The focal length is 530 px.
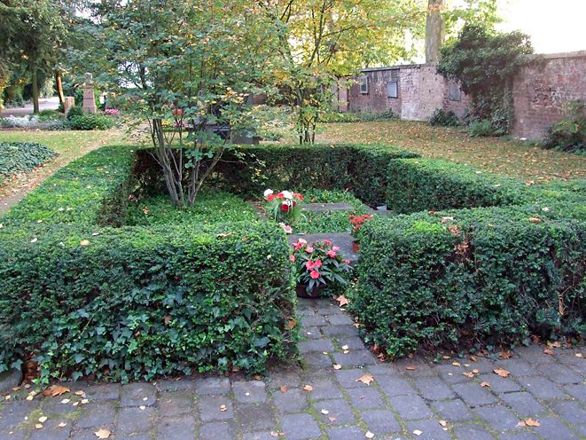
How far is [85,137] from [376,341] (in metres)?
15.4

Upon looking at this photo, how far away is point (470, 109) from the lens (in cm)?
1727

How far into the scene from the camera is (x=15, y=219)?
3.82 meters

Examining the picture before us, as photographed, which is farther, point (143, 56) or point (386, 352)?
point (143, 56)

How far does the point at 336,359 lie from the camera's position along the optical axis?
3479 mm

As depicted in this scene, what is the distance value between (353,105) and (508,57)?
12809mm

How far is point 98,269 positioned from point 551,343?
302 centimetres

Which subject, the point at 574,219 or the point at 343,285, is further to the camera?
the point at 343,285

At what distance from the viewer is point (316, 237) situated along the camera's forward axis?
5.57 m

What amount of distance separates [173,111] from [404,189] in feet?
10.3

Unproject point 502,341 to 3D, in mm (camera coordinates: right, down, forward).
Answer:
(1422, 828, 3577)

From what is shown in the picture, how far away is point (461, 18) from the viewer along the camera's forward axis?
2324 centimetres

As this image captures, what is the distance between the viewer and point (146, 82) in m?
6.61

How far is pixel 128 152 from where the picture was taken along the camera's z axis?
7.61 meters

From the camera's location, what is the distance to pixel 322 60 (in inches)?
393

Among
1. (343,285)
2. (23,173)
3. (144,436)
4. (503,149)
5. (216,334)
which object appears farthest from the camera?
(503,149)

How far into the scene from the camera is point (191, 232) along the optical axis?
3.34 meters

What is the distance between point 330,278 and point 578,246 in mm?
1921

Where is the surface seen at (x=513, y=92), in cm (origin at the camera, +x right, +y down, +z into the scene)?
(620, -357, 1479)

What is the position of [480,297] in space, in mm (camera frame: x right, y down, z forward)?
(1217, 505, 3425)

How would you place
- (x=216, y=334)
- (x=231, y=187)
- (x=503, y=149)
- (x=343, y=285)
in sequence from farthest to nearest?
(x=503, y=149), (x=231, y=187), (x=343, y=285), (x=216, y=334)

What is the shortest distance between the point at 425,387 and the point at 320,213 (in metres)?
4.22

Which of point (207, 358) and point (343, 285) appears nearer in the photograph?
point (207, 358)
